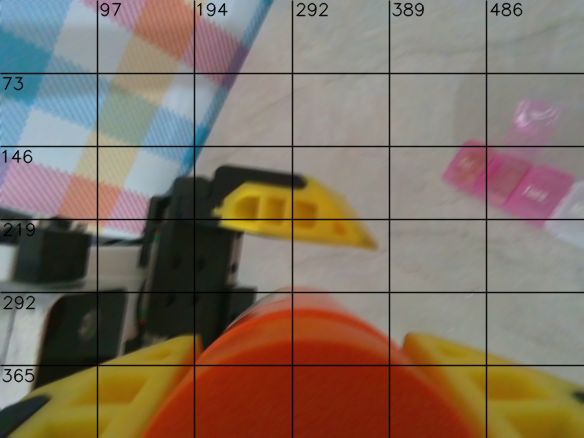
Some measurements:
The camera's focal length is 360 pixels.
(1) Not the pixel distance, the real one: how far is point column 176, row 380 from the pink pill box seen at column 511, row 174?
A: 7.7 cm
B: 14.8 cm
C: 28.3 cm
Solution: C
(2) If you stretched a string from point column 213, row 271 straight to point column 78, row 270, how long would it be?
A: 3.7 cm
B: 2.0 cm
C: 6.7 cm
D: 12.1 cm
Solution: C
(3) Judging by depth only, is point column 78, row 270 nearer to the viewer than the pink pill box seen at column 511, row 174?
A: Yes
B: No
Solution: A
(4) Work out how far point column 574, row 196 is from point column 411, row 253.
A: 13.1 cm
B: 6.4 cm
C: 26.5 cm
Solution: A
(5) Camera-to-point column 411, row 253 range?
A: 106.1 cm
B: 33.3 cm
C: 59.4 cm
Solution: B
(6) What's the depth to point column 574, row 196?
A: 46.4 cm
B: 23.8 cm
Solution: B
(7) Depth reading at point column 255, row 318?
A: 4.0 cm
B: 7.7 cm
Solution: B
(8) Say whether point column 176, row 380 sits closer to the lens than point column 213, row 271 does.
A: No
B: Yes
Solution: B
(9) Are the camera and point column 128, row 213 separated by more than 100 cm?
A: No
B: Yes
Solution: A
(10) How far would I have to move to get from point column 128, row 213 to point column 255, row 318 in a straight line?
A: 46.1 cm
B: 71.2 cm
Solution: B
